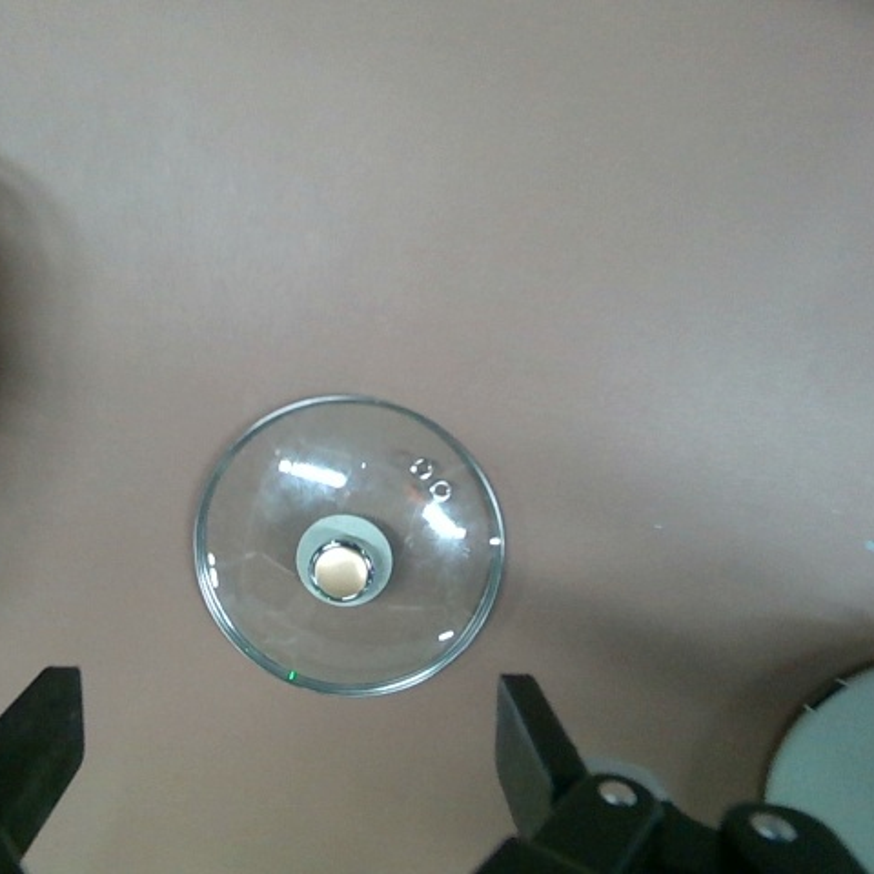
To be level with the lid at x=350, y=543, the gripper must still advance 342 mm.
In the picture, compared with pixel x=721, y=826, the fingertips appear higher.
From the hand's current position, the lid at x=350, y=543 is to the right.
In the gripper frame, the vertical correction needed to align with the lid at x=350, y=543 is 39 mm down.
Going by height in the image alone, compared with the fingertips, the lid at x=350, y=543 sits higher.
